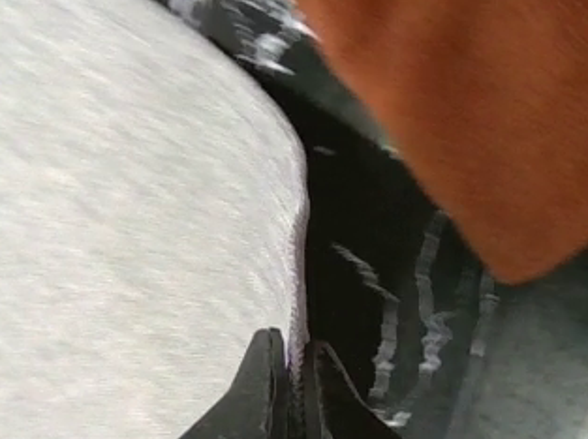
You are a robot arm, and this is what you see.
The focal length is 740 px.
Between the surface at [177, 250] and the surface at [534, 359], the object deeper in the scene is the surface at [177, 250].
The surface at [145, 216] appears at a camera distance of twenty-three centimetres.
Checking the surface at [325, 203] against the surface at [6, 17], the one with less depth is the surface at [325, 203].
Looking at the surface at [104, 317] and the surface at [363, 351], the one further back is the surface at [104, 317].
